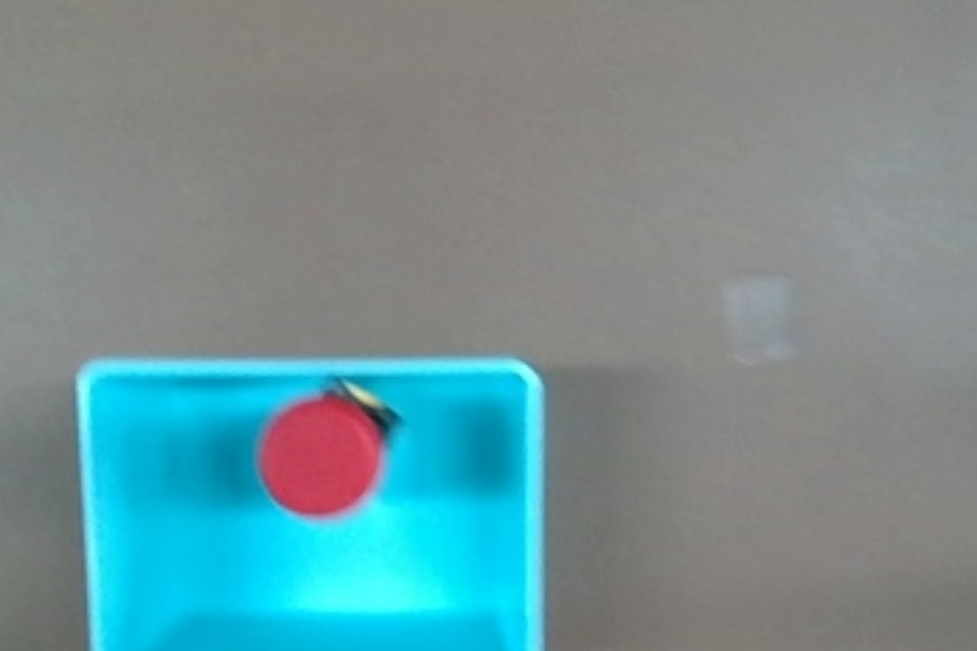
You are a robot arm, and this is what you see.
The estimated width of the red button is 0.037 m.
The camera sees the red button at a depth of 0.332 m.
